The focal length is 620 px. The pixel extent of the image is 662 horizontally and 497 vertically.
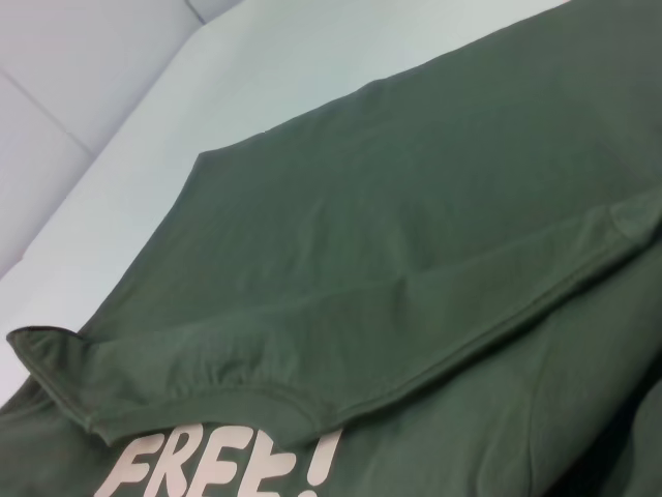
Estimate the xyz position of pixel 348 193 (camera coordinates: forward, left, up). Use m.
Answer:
(0.456, -0.008, 0.042)

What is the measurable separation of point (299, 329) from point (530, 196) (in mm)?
151

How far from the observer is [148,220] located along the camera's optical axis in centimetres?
69.0

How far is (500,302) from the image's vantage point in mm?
294

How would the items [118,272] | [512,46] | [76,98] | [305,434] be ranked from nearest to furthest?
1. [305,434]
2. [512,46]
3. [118,272]
4. [76,98]

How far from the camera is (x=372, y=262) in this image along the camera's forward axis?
38.1 centimetres

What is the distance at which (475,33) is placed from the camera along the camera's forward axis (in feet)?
1.667

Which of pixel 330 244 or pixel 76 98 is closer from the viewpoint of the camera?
pixel 330 244

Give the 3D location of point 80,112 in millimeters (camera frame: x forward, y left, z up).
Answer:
(1035, 420, 227)

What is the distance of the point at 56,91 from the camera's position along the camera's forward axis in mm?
1006

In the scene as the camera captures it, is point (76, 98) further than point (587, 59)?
Yes

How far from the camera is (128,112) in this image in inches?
43.39

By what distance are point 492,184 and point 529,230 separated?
2.08 inches

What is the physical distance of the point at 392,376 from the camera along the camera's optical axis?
12.01 inches

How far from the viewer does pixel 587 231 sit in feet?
0.968

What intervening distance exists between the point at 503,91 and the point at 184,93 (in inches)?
25.51

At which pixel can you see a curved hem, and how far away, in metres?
[434, 361], 0.294 metres
